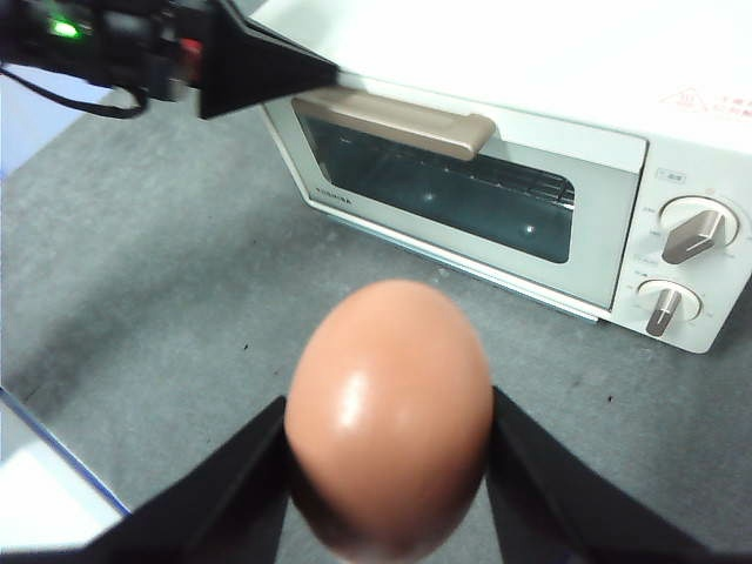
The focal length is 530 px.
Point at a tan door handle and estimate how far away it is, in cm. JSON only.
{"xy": [440, 132], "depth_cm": 30.1}
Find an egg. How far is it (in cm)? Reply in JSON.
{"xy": [390, 410], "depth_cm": 9.1}
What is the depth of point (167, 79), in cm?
29.8
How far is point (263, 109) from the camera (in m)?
0.435
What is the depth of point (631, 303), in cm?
35.6
